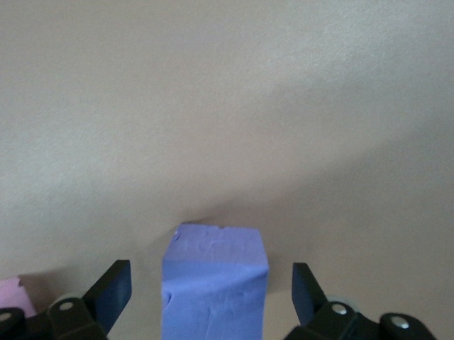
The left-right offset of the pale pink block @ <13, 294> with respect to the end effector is 16.0 cm left.
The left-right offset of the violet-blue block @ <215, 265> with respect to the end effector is 0.3 cm right.
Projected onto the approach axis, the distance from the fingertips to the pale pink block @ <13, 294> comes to 4.7 cm.
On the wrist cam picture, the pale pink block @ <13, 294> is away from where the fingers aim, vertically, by 3.8 cm down.
